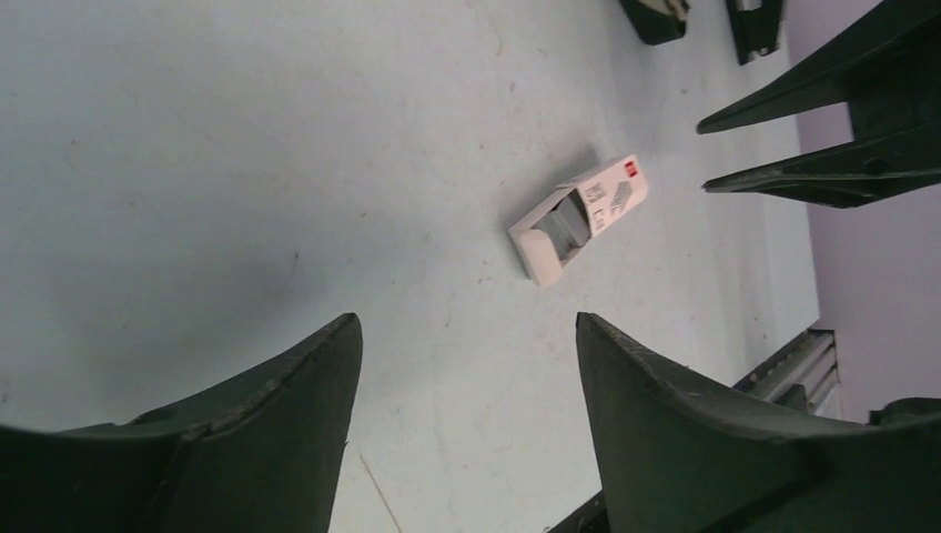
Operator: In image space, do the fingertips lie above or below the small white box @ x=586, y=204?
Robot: The fingertips appear below the small white box @ x=586, y=204 in the picture.
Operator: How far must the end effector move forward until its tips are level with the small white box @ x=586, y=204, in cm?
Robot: Around 9.7 centimeters forward.
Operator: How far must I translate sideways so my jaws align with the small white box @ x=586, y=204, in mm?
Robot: 59 millimeters right or so.
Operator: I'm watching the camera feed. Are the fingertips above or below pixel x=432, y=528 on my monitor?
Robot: The fingertips appear above pixel x=432, y=528 in the photo.
